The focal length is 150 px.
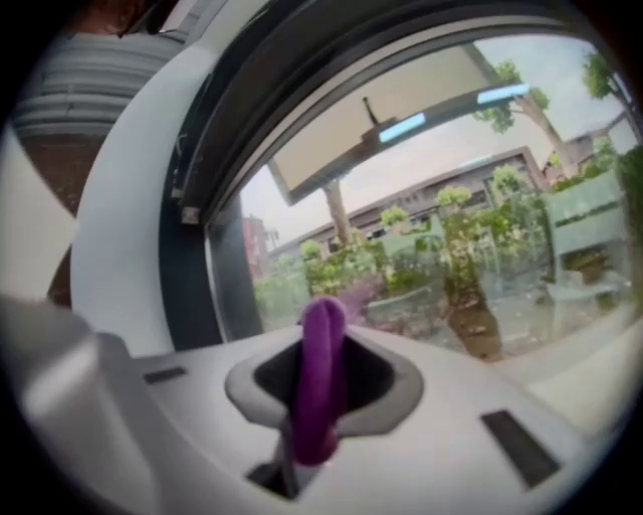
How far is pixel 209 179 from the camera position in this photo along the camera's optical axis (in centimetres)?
22.3

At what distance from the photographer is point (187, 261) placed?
0.943 ft

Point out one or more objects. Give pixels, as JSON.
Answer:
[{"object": "glass", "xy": [452, 252]}, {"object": "cloth", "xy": [319, 377]}]

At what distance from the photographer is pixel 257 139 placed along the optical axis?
154 millimetres

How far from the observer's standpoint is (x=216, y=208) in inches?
10.72

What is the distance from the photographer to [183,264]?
0.28 metres

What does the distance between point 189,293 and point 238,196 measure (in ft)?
0.82

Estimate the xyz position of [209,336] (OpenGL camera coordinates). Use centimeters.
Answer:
(-27.1, -19.5, -28.5)

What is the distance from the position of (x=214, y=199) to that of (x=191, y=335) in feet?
1.01

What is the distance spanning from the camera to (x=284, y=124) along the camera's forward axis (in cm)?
14.0

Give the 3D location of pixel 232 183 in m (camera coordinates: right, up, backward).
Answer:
(-0.152, 0.119, -0.218)

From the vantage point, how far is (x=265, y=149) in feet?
0.56

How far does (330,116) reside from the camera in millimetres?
134

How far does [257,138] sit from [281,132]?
0.03 m

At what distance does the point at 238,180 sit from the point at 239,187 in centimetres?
1.8
